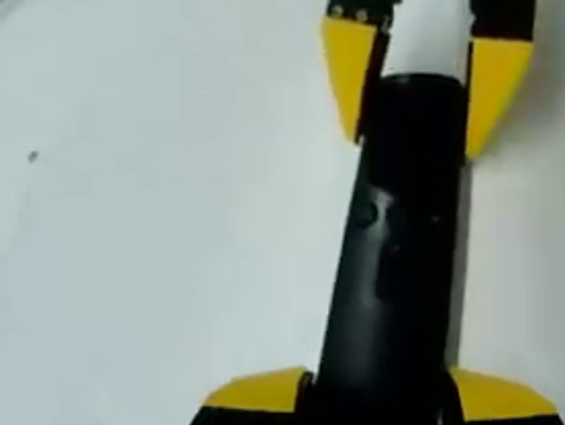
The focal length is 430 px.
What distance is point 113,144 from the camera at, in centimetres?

Approximately 25.0 cm.

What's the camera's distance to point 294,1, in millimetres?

Roughly 258 mm from the viewpoint.

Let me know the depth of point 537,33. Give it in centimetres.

17.6 cm.

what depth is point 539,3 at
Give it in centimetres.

18.6 cm, roughly.

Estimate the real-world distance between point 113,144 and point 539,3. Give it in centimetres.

Roughly 26.3 cm.

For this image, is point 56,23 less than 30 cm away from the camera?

no

